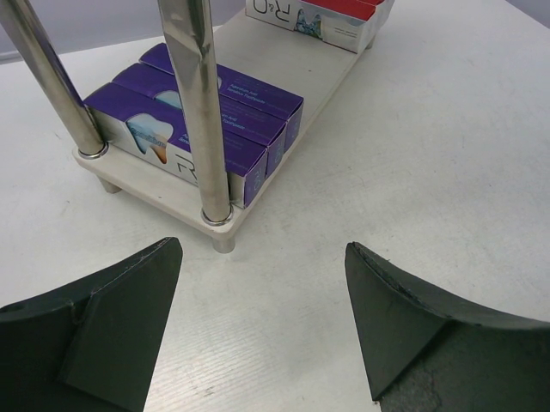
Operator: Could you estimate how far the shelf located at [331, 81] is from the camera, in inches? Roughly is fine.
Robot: 17 in
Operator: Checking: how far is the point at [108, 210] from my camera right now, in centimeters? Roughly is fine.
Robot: 39 cm
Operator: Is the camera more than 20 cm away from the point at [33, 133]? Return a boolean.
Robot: True
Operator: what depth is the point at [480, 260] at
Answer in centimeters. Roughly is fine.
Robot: 38 cm
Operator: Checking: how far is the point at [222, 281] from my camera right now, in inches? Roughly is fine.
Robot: 14 in
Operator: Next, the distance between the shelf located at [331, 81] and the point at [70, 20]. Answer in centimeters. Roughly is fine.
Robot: 43 cm
